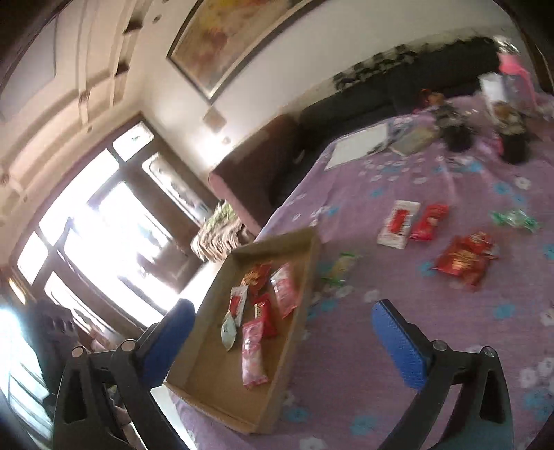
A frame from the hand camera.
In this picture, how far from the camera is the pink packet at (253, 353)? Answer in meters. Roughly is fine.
0.23 meters

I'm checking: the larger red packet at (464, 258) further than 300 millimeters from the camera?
No

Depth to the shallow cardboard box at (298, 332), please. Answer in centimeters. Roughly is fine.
22 centimeters

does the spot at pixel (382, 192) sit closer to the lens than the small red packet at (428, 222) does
No

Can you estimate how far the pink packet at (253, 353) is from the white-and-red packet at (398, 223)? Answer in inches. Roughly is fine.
10 inches

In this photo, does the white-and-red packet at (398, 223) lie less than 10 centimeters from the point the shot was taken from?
No

